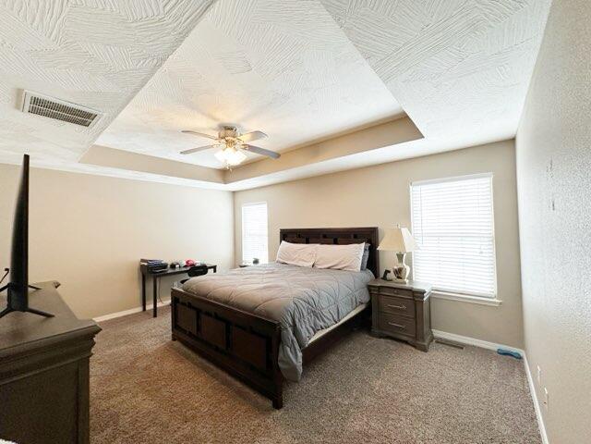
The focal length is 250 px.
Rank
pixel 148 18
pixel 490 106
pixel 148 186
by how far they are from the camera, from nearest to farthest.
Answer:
pixel 148 18 → pixel 490 106 → pixel 148 186

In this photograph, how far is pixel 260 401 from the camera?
2.01m

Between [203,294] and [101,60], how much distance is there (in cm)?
212

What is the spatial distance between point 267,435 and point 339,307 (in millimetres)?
1255

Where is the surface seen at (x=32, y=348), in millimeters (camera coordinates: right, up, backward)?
(-976, -468, -925)

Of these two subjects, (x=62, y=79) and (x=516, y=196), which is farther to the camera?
(x=516, y=196)

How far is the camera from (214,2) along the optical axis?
1067 millimetres

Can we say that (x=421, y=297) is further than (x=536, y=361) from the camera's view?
Yes

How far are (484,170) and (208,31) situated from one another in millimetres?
3035

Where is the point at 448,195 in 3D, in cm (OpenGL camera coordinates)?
(189, 33, -308)

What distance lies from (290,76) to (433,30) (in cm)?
104

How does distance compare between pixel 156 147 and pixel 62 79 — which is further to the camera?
pixel 156 147

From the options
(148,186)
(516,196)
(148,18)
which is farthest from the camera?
(148,186)

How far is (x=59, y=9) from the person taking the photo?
3.44 feet

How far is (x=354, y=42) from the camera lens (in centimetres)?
128

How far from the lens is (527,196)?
76.4 inches

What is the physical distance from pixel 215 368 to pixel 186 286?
3.15ft

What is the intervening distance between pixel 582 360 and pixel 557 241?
0.52m

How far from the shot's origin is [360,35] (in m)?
1.23

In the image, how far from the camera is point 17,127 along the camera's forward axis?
219 centimetres

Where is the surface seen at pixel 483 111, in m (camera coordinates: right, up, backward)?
(1.54, 0.91, -2.04)

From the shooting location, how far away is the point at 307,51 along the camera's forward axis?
1644 millimetres

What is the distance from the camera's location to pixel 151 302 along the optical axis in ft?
14.7
